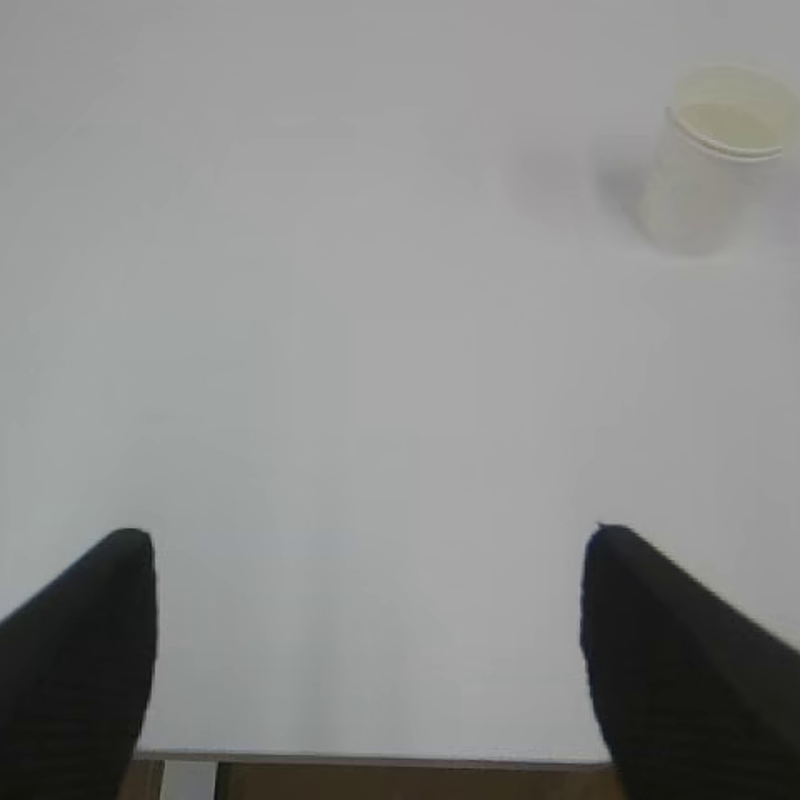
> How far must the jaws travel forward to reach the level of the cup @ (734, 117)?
14.5 inches.
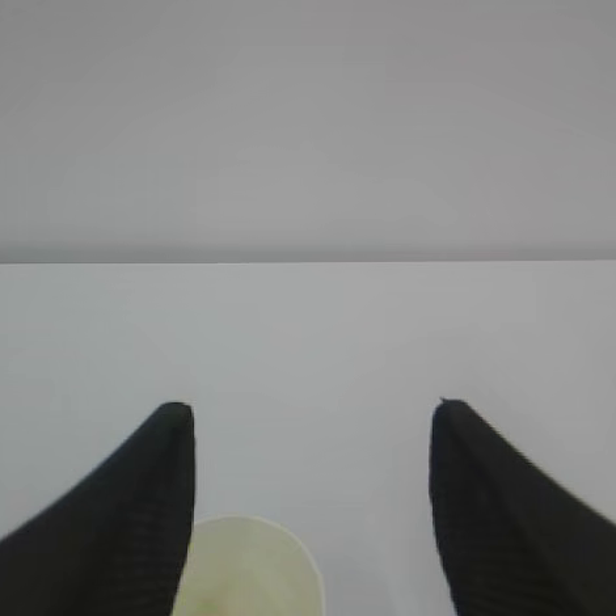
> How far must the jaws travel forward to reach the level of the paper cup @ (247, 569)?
4.4 inches.
